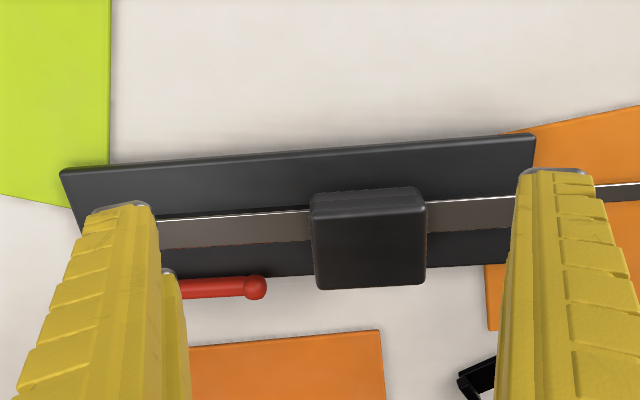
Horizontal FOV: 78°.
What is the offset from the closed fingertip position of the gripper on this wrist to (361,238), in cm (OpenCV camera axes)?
(1.5, 0.5, 4.3)

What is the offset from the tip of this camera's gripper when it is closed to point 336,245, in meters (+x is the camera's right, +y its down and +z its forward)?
(0.003, 0.009, 0.045)

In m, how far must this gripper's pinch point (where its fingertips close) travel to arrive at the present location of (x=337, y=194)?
0.06

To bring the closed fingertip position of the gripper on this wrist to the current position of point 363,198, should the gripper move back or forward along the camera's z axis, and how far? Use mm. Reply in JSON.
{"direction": "forward", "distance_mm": 48}

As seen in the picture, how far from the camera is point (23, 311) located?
0.912 ft

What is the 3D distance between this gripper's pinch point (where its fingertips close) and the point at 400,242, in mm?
55

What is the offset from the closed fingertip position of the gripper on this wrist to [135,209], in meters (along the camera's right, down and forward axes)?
(-0.067, -0.010, -0.012)

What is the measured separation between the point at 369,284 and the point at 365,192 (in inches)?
1.82

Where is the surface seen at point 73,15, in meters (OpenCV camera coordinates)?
(-0.120, -0.090, 0.194)

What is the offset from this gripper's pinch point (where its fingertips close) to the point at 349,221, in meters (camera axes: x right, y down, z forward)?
(0.009, -0.003, 0.039)

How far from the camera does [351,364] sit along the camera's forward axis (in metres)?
0.29

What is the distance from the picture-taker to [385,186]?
0.22m

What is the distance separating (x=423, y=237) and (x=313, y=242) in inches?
2.06

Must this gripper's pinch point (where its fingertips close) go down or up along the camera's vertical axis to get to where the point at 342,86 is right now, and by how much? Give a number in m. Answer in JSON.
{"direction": "up", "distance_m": 0.073}

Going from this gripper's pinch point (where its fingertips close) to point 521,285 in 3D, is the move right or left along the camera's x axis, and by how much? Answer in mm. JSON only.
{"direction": "right", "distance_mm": 38}

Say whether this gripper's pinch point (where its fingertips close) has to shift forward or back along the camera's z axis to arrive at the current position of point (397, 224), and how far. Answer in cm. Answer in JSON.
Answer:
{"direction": "forward", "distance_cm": 3.9}

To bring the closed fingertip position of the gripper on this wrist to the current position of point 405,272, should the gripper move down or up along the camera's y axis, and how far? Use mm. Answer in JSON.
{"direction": "down", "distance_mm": 23}

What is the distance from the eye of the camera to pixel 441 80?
0.683ft

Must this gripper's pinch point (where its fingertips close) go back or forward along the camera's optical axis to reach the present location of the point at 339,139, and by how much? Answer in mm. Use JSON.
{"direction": "forward", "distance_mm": 76}

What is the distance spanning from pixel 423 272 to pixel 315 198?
6.5cm
